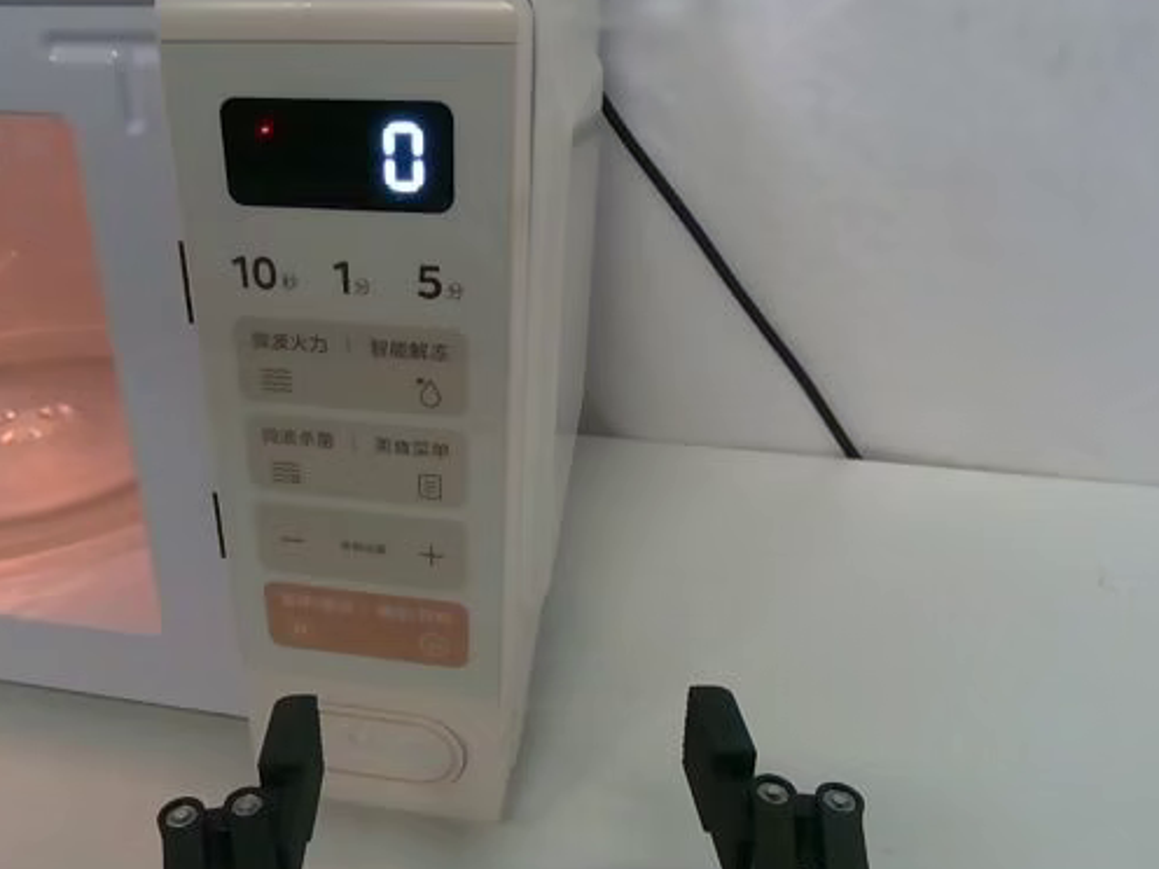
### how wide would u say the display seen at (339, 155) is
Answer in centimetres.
2.3

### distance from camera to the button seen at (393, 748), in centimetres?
28.0

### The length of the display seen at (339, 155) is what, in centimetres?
5.2

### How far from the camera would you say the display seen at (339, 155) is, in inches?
7.9

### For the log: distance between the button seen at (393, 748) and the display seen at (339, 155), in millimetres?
177

